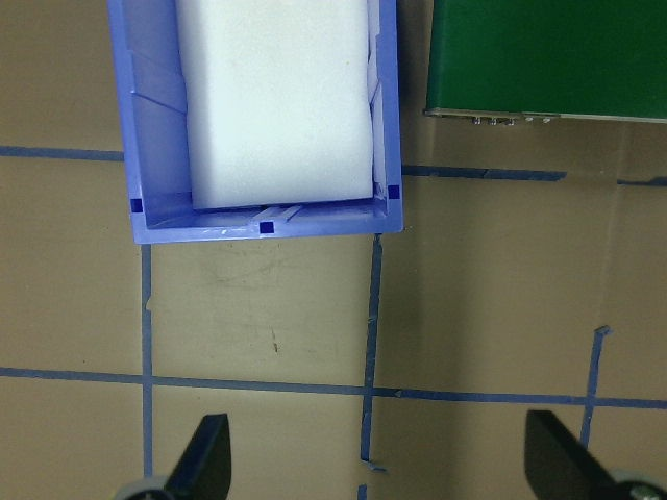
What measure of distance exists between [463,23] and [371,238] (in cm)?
21.2

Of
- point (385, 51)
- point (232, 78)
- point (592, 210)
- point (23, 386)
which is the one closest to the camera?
point (385, 51)

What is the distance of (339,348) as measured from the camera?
515mm

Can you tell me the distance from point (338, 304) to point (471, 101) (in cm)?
23.7

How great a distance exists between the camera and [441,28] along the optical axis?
15.77 inches

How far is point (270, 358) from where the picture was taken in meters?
0.518

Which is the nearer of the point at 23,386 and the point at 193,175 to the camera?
the point at 193,175

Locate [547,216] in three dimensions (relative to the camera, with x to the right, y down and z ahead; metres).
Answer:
(0.213, -0.035, 0.490)

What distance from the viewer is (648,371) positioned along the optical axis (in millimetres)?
512

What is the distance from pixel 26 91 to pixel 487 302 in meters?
0.516

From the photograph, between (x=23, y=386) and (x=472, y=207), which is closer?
(x=472, y=207)

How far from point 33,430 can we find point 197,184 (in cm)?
34.6

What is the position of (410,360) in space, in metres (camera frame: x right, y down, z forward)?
(0.077, 0.118, 0.516)

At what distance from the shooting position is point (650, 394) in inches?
20.30

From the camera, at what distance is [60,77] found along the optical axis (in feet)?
1.571

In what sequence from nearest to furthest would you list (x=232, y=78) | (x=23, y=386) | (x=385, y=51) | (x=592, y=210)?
(x=385, y=51), (x=232, y=78), (x=592, y=210), (x=23, y=386)

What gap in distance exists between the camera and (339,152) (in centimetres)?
45.1

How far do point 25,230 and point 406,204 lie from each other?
15.66 inches

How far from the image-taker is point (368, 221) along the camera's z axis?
0.352 meters

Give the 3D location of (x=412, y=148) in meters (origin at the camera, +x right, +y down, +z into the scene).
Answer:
(0.074, -0.102, 0.482)

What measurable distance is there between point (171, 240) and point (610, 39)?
1.277 feet

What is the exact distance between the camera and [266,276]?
504 millimetres

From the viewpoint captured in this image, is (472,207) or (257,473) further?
(257,473)
